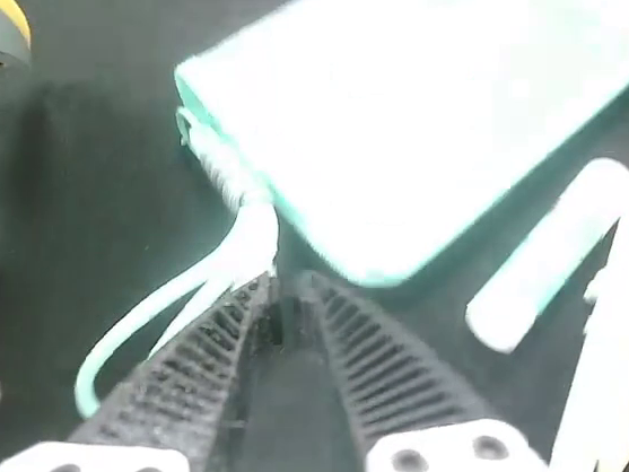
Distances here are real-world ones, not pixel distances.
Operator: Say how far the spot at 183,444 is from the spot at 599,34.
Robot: approximately 0.245 m
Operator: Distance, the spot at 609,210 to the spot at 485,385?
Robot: approximately 0.088 m
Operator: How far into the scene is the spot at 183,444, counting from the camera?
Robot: approximately 0.081 m
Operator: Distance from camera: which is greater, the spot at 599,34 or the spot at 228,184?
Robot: the spot at 599,34
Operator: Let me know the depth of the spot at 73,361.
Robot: approximately 0.185 m
